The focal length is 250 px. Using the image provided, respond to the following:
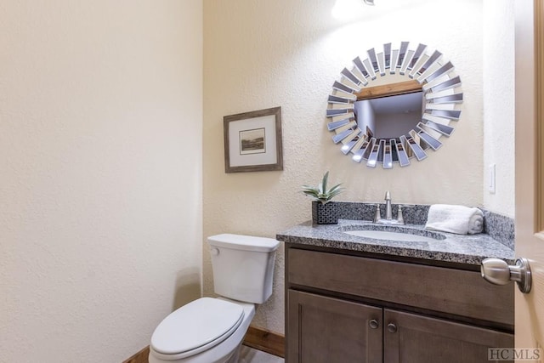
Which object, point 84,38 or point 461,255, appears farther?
point 84,38

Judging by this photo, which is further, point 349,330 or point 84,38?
point 84,38

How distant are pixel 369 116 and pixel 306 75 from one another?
46 centimetres

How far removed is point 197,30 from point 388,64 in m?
1.39

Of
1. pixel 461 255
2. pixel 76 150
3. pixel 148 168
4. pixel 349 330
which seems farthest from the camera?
pixel 148 168

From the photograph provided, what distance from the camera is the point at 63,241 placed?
1085 mm

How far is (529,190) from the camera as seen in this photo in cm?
47

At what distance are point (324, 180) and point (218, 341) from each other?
0.90m

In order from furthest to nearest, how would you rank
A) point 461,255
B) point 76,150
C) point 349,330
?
point 76,150 > point 349,330 > point 461,255

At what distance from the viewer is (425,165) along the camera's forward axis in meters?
1.24

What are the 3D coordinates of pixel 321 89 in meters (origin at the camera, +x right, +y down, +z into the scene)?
(0.30, -0.55, 1.47)

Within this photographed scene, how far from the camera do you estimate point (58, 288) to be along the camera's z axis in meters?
1.07

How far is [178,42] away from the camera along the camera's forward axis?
1683 mm

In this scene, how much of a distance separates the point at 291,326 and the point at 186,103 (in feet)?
4.99

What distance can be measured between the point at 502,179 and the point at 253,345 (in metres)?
1.61

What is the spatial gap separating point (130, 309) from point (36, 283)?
487mm

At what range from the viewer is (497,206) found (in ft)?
3.18

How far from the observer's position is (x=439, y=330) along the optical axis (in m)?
0.79

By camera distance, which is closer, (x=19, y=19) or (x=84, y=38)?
(x=19, y=19)

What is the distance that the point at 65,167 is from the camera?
1092mm

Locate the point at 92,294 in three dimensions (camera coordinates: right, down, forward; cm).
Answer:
(-87, 54, 118)

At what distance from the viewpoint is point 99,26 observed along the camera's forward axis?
122cm

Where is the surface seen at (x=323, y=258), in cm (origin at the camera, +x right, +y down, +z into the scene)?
(20, 31, 98)
